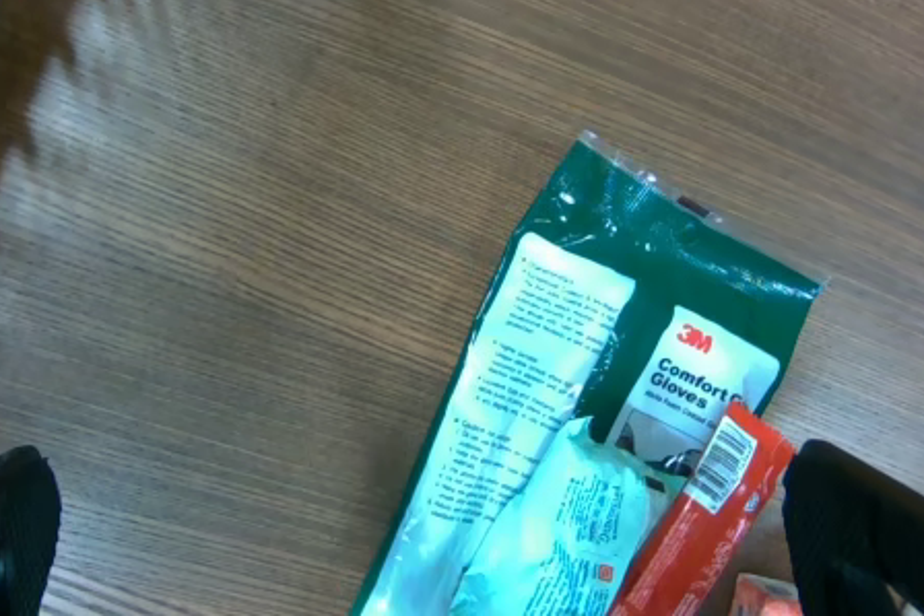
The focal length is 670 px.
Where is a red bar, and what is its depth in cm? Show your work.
Position in the image: (704, 514)
Opposite edges: (673, 507), (737, 545)
Size in the image = sqrt((737 - 673)**2 + (545 - 507)**2) = 74 px
Physical size ~ 2.7 cm
Distance from the camera = focal length * physical size / size in the image = 670 * 2.7 / 74 = 24.4 cm
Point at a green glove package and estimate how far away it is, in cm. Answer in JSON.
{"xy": [601, 411], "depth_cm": 27.2}
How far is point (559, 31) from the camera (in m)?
0.28
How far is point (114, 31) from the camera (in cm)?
25.2
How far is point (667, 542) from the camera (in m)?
0.24
